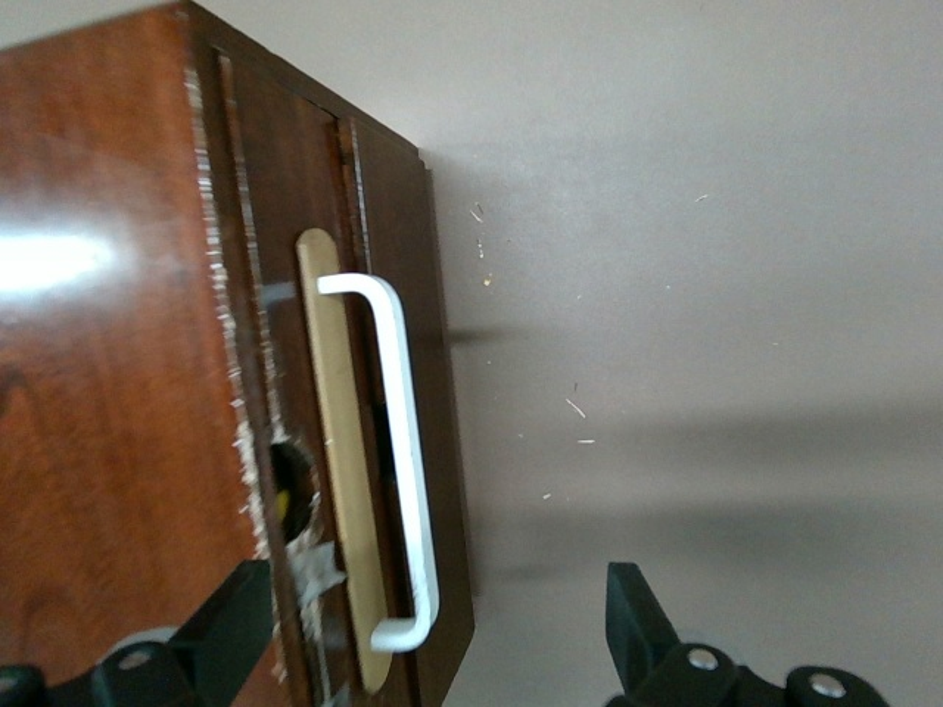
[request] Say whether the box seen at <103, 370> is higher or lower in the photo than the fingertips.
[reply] Higher.
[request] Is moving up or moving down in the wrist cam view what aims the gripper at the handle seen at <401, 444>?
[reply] Up.
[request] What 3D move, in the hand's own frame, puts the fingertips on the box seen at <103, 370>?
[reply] 126 mm to the left, 54 mm up, 48 mm forward.
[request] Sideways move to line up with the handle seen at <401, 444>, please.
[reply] 20 mm to the left.
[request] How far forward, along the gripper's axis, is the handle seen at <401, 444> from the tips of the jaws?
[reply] ~71 mm.
